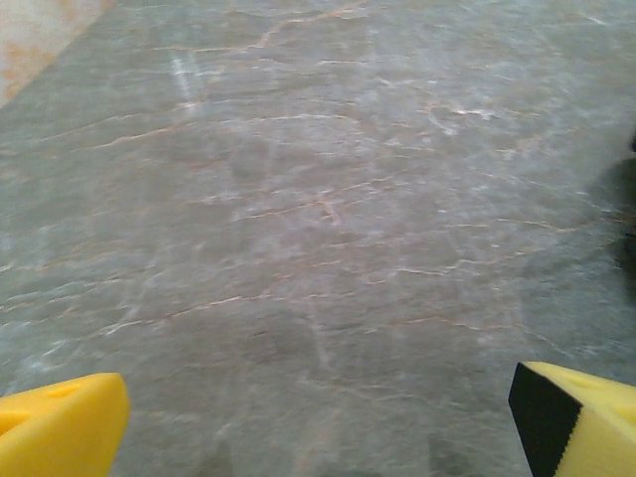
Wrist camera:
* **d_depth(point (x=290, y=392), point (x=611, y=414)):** 0.07 metres
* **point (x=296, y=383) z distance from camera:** 0.14 metres
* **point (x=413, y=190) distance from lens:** 0.19 metres
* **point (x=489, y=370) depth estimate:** 0.14 metres
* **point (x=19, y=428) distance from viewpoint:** 0.07 metres
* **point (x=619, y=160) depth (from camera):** 0.19 metres
